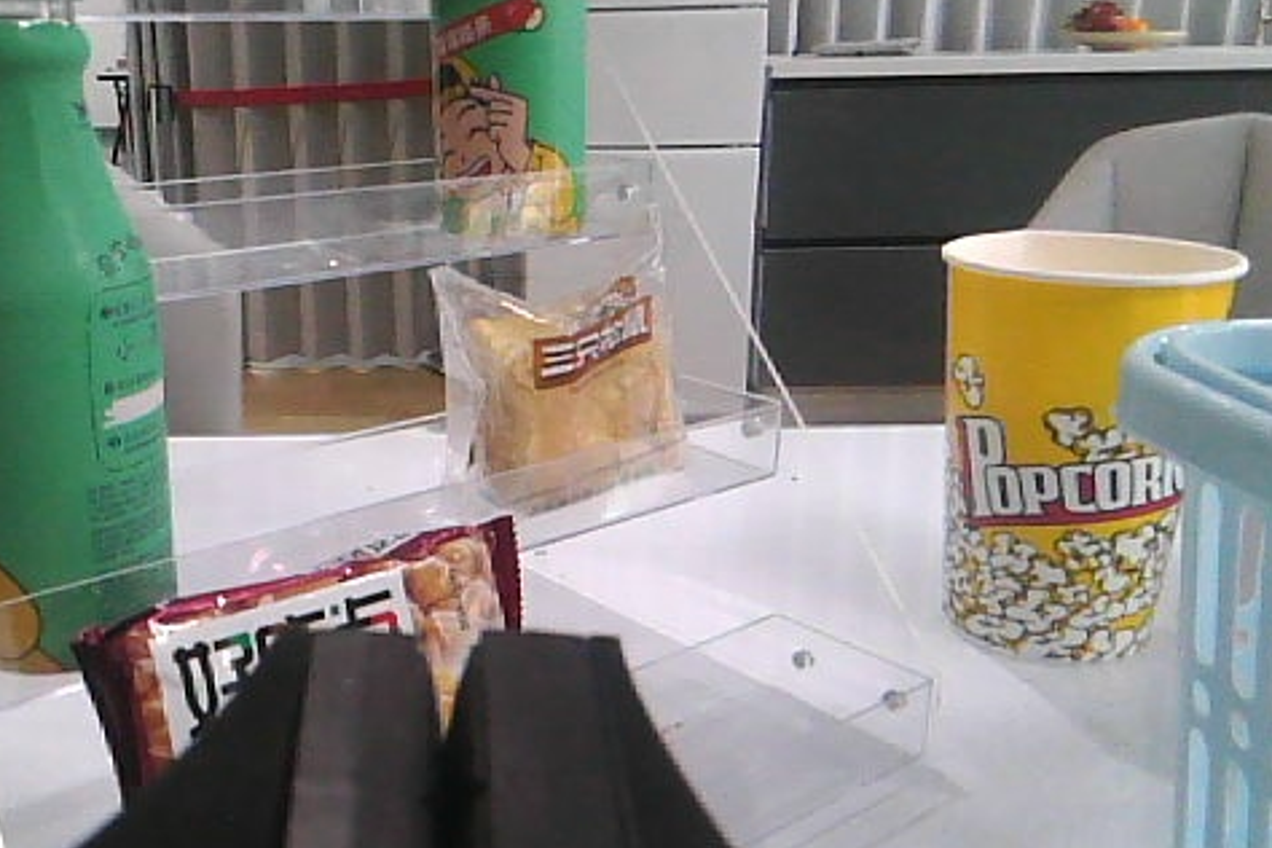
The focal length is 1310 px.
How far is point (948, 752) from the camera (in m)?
0.524
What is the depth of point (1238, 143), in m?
1.589
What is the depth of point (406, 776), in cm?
9.2
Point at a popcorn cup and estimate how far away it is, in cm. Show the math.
Position in the image: (1058, 519)
Edges: (1094, 234), (1094, 658)
Size in pixels = 658 - 234 = 424 px
Physical size: about 19.5 cm
Depth = focal length * physical size / size in pixels = 1310 * 19.5 / 424 = 60.2 cm
